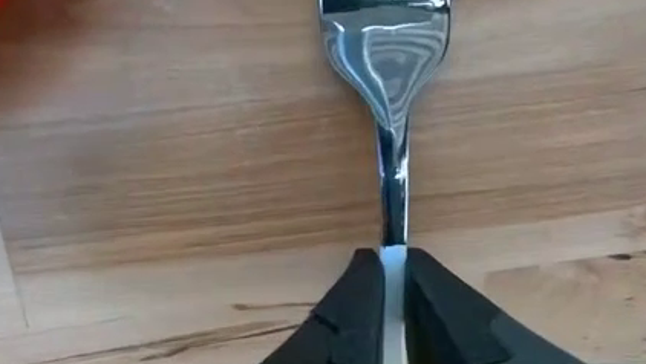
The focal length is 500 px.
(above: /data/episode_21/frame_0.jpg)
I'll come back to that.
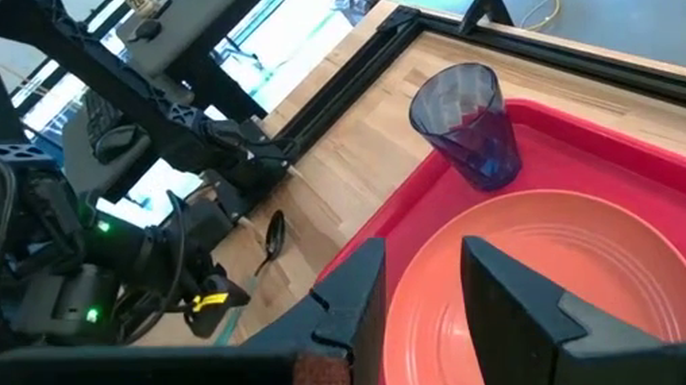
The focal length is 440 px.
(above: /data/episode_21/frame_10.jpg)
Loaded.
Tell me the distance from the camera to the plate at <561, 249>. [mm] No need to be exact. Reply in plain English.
The plate at <561, 249> sits about 380 mm away.

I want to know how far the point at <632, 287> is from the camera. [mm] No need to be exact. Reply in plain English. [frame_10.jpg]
That's 327 mm.

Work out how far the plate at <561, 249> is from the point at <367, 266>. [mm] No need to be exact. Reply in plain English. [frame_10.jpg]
Just about 354 mm.

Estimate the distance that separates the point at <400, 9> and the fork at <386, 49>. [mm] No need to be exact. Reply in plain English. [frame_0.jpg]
roughly 8 mm

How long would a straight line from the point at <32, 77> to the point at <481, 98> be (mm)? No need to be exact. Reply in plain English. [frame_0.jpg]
They're about 89 mm apart.

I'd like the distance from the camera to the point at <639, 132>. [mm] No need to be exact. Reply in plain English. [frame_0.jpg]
The depth is 108 mm.

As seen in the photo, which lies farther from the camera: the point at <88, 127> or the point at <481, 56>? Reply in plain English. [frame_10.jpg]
the point at <88, 127>

